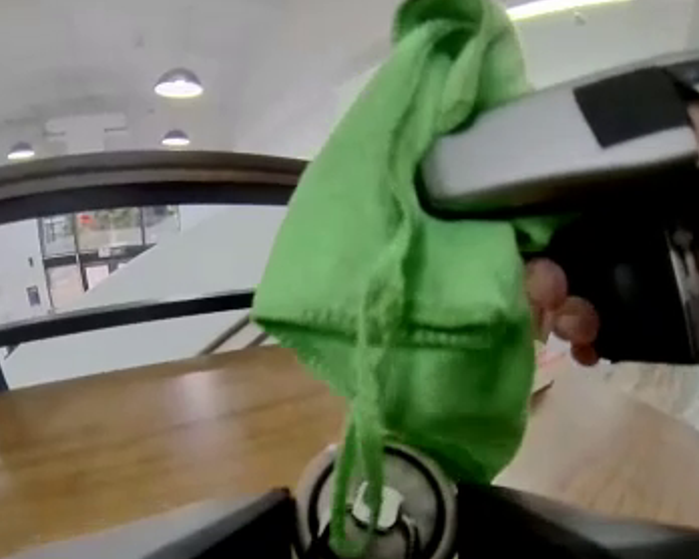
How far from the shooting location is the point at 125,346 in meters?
1.537

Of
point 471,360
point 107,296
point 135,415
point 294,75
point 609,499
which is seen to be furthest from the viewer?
point 294,75

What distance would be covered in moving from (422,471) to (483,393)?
0.039m

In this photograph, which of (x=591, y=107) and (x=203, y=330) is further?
(x=203, y=330)

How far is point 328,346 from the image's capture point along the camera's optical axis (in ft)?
0.299

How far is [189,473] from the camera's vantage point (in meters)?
0.200

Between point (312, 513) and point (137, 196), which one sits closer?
point (312, 513)

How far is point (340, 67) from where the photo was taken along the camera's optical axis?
2.540 m

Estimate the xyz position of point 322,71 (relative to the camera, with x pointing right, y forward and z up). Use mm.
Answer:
(-277, 2752, 2041)

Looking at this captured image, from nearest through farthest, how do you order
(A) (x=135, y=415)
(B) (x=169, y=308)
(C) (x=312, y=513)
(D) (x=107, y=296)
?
(C) (x=312, y=513) → (A) (x=135, y=415) → (B) (x=169, y=308) → (D) (x=107, y=296)

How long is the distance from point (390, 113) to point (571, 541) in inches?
4.76

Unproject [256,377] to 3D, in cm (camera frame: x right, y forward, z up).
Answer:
(-12.0, 35.9, -12.1)

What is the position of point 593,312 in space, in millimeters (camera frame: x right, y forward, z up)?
(102, 104, -10)

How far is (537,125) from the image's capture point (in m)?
0.082

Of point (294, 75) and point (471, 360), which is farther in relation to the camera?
point (294, 75)

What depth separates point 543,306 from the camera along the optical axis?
11.3 cm

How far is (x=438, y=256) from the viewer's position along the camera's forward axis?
0.307 ft

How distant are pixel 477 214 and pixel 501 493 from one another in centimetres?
8.5

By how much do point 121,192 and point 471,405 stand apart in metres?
0.476

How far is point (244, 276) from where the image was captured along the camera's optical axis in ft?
6.294

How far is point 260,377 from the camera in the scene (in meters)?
0.360

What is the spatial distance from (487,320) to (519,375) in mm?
27

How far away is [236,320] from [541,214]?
199.9 centimetres
